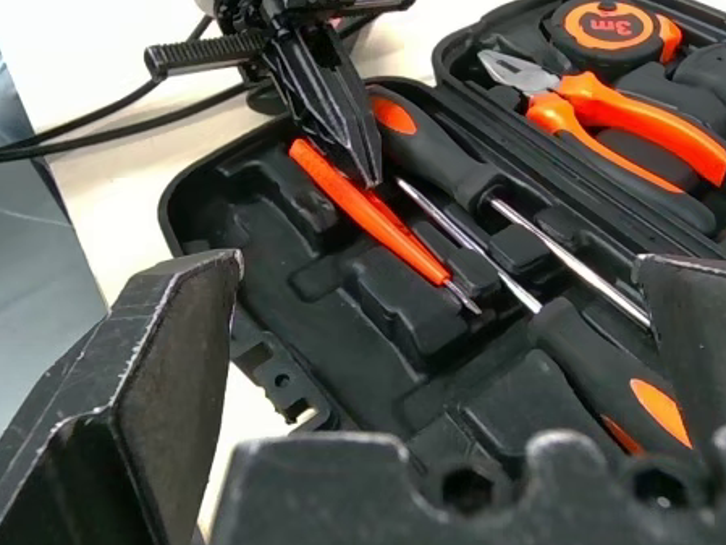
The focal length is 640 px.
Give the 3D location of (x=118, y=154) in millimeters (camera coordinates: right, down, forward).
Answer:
(-126, -62, 338)

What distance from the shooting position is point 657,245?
0.738ft

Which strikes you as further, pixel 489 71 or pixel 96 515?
pixel 489 71

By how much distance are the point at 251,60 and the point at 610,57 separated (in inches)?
6.64

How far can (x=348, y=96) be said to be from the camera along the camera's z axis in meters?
0.258

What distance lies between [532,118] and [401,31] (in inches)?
5.37

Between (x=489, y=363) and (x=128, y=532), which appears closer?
(x=128, y=532)

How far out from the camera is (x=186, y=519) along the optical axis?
2.84 inches

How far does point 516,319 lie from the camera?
0.755ft

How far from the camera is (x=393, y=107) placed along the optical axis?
0.283 meters

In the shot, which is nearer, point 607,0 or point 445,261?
point 445,261

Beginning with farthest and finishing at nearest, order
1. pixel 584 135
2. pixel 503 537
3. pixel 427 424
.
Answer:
pixel 584 135
pixel 427 424
pixel 503 537

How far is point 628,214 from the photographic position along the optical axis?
236mm

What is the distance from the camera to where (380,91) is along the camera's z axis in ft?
0.956

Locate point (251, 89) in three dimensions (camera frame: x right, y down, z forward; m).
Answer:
(-0.060, -0.100, 0.348)

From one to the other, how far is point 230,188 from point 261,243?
3.2 centimetres

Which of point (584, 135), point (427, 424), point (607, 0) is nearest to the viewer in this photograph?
point (427, 424)

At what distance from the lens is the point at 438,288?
0.232m

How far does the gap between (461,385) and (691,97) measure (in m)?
0.170

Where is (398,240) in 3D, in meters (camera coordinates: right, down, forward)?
(0.014, -0.013, 0.246)

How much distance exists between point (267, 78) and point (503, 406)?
0.223 m

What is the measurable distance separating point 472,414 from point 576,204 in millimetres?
95

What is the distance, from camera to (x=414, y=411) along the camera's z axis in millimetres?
218
